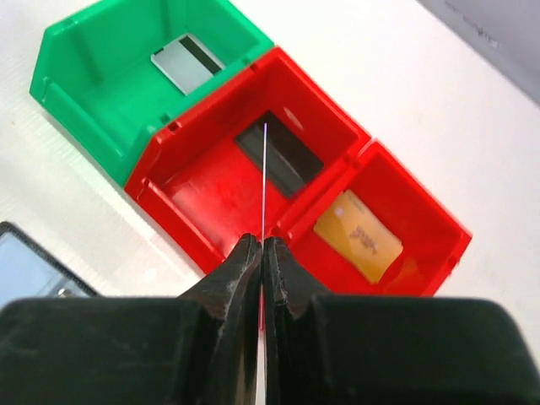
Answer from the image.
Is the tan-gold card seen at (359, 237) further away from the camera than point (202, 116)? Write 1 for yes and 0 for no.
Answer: 1
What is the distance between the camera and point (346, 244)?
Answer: 334 mm
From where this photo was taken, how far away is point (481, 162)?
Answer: 404 mm
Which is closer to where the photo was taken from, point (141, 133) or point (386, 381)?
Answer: point (386, 381)
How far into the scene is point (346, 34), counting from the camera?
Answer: 416 mm
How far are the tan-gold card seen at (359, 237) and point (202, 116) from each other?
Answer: 194 mm
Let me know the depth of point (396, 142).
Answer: 387 mm
